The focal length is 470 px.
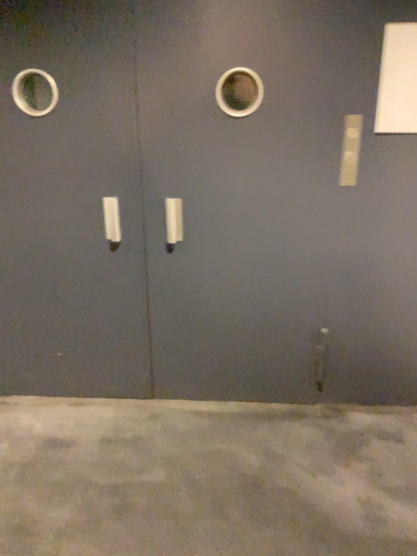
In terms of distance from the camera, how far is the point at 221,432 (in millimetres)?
2268

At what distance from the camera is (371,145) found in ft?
6.73

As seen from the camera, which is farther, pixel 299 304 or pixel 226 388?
pixel 226 388

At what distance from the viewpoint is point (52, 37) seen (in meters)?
1.96

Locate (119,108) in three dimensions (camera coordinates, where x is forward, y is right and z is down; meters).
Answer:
(2.04, -0.39, -0.71)

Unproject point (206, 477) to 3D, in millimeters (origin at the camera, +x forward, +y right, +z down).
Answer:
(1989, -5, 878)

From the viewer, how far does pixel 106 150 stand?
6.91 ft

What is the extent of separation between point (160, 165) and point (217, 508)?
4.81ft

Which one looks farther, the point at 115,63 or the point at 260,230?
the point at 260,230

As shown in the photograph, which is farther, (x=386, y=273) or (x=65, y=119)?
(x=386, y=273)

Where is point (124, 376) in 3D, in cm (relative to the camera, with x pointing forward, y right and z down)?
(252, -45, 56)

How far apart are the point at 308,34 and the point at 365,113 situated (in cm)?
40

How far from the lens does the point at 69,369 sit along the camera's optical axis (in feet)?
8.26

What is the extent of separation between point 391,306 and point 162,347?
1173 millimetres

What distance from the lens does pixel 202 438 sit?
87.5 inches

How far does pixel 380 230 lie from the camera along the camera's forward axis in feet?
7.15

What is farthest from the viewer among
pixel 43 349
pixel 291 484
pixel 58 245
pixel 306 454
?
pixel 43 349

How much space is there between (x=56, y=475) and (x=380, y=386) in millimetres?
1656

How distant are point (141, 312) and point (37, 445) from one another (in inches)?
30.9

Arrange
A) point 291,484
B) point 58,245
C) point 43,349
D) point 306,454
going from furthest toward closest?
1. point 43,349
2. point 58,245
3. point 306,454
4. point 291,484

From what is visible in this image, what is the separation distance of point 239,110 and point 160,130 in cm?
35

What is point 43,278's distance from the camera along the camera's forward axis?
2.34 metres

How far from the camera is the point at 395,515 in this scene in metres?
1.82
